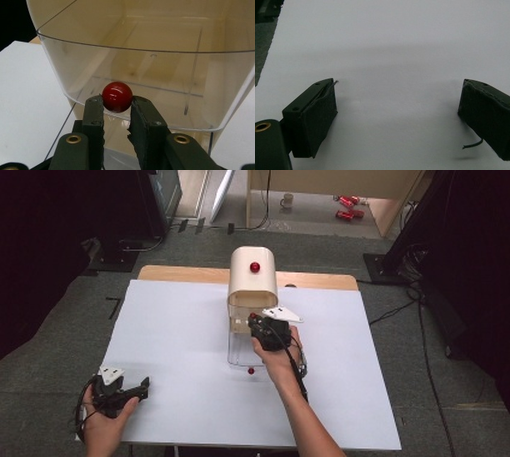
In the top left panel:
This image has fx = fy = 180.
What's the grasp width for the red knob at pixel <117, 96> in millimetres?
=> 18
